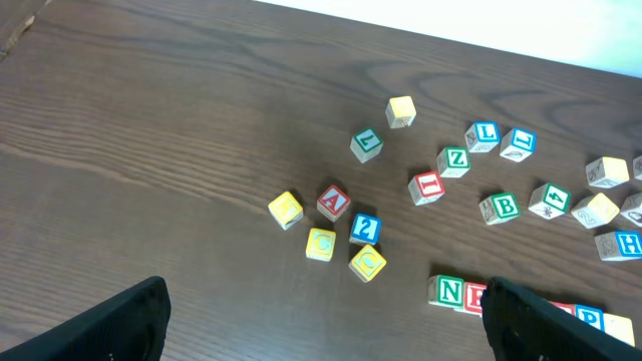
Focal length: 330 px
[request] How wide is the yellow cube at (322,237) where the fingers would close on it?
(A) 2.8cm
(B) 0.6cm
(C) 0.3cm
(D) 1.3cm
[reply] A
[request] What's the camera depth reading for the yellow cube at (322,237)?
(A) 37.0cm
(B) 6.5cm
(C) 20.7cm
(D) 11.6cm
[reply] A
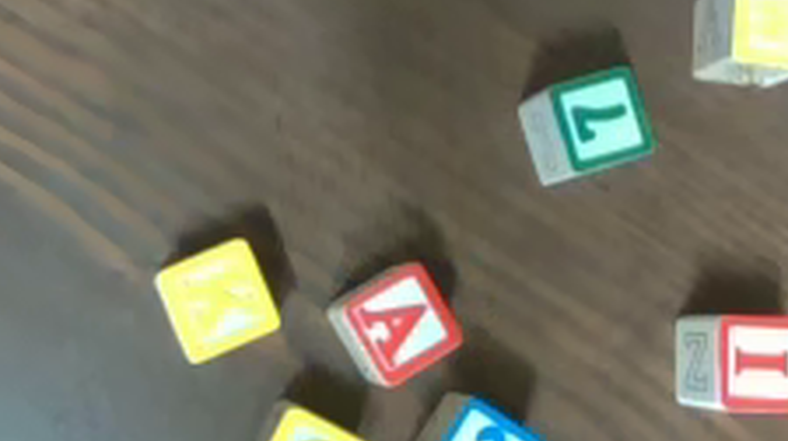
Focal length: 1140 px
[request] What's the camera depth reading for the yellow cube at (215,292)?
(A) 34.9cm
(B) 8.0cm
(C) 73.2cm
(D) 16.7cm
[reply] A
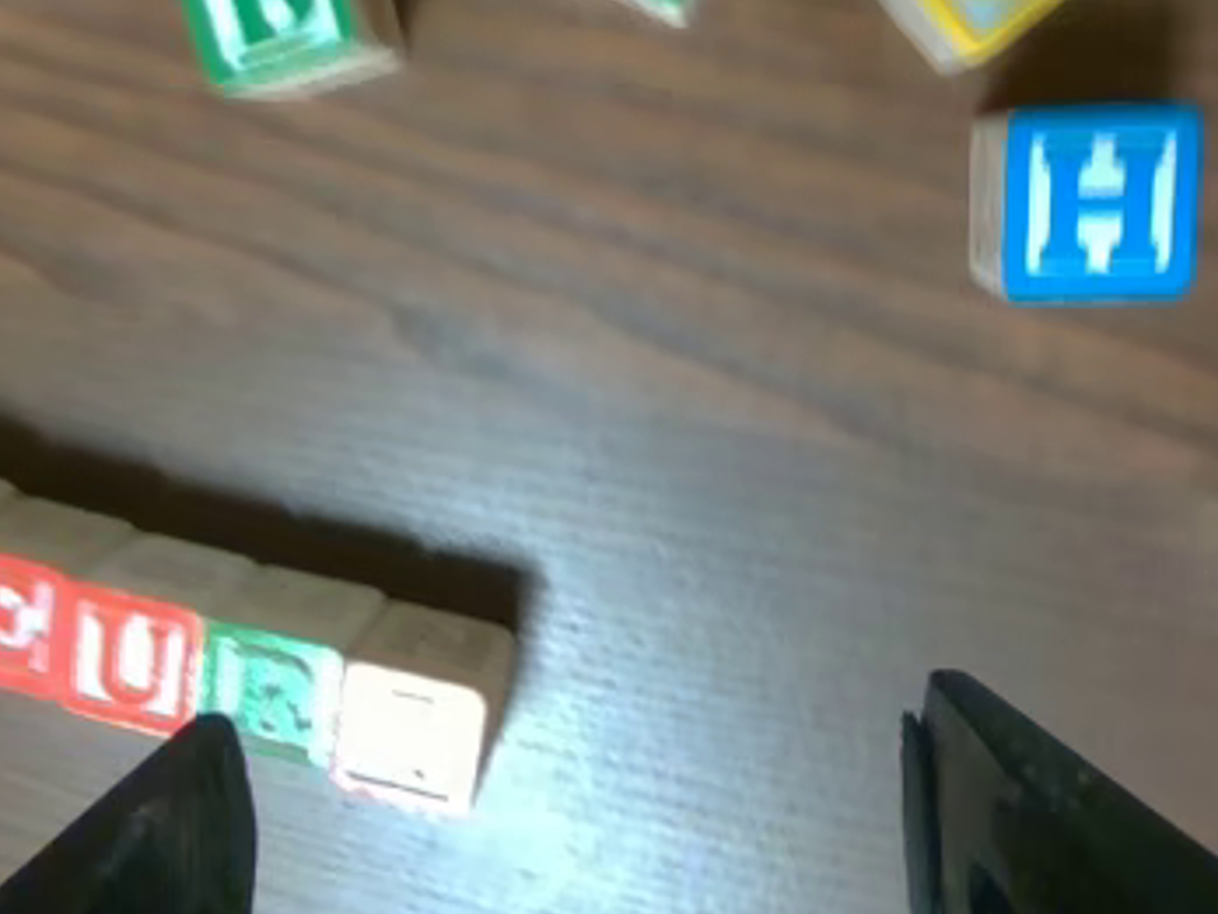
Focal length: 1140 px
[request] What's the camera depth reading for the small pale wooden cube at (432,660)?
(A) 23.2cm
(B) 11.7cm
(C) 5.9cm
[reply] A
